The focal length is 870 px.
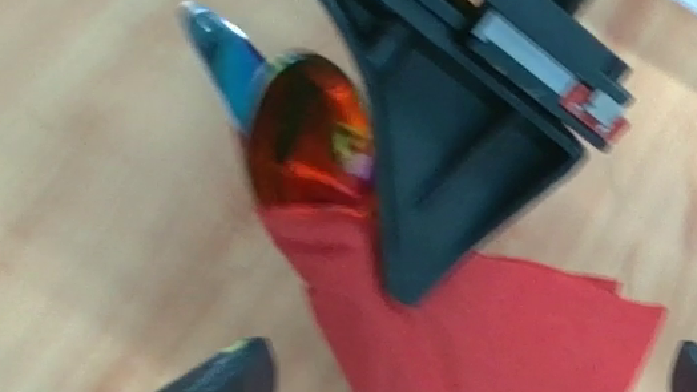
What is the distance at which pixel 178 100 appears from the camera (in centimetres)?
45.8

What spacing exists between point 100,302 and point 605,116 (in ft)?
0.884

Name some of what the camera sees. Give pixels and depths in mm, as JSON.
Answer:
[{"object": "spoon", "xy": [307, 136], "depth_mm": 278}]

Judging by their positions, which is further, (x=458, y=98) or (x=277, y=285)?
(x=277, y=285)

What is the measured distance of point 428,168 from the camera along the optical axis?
0.258 m

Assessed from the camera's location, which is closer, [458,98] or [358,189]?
[458,98]

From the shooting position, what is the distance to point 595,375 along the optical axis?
1.310 feet

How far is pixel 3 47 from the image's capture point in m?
0.461

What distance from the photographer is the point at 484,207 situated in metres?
0.264

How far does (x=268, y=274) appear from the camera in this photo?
1.390 ft

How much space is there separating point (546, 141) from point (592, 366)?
0.627 feet

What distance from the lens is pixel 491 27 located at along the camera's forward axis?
0.217 metres

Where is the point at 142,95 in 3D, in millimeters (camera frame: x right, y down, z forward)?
(-100, -50, 457)

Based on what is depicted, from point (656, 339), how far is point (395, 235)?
0.721 feet

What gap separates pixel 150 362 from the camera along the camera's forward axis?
40.2 cm

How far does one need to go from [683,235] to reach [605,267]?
0.166 ft

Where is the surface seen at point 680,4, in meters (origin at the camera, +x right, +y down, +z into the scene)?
(0.203, -0.117, 0.512)

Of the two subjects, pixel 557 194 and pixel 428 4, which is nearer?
pixel 428 4
